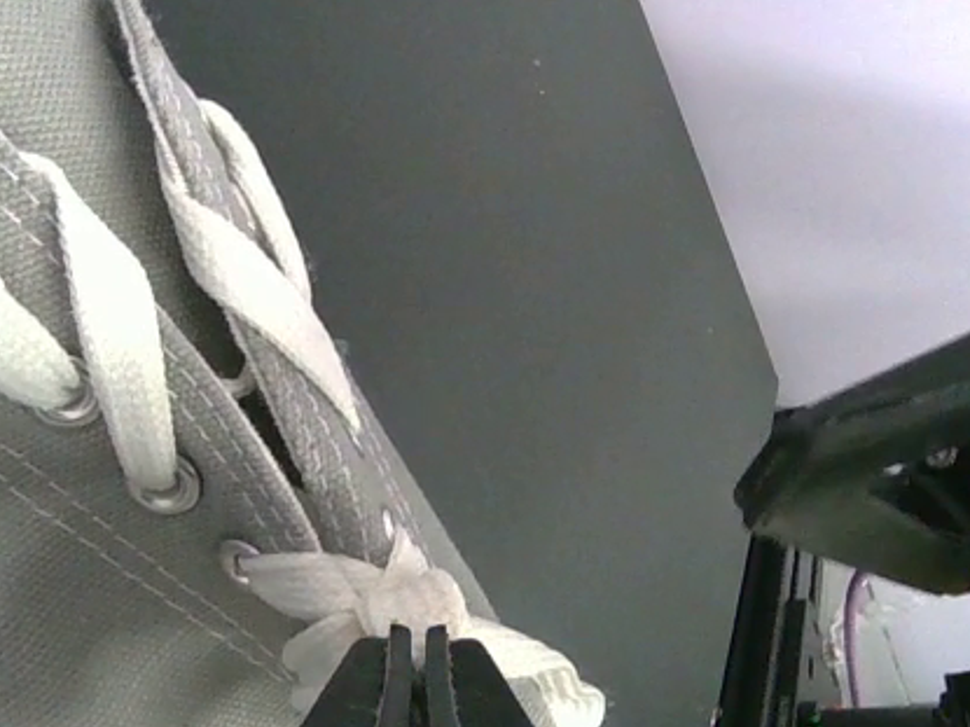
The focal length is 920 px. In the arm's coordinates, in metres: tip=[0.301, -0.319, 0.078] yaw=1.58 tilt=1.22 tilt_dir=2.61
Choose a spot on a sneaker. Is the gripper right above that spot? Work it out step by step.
Sneaker: at (40, 501)
Where the gripper would land: (161, 712)
Error right in the image ≈ -0.024 m
Error up in the image ≈ 0.020 m
Image right, in the arm's axes = (cos(yaw), sin(yaw)) = (cos(1.58), sin(1.58)) = (-0.009, 1.000)
Image up, in the arm's axes = (-sin(yaw), cos(yaw)) = (-1.000, -0.009)
Move = error right × image right + error up × image up = -0.024 × (-0.009, 1.000) + 0.020 × (-1.000, -0.009) = (-0.020, -0.024) m
New position = tip + move = (0.301, -0.319) + (-0.020, -0.024) = (0.281, -0.343) m
Distance to move = √((-0.020)² + (-0.024)²) = 0.031 m
Lined up (within 0.02 m)? 0.031 ≥ 0.02, so no
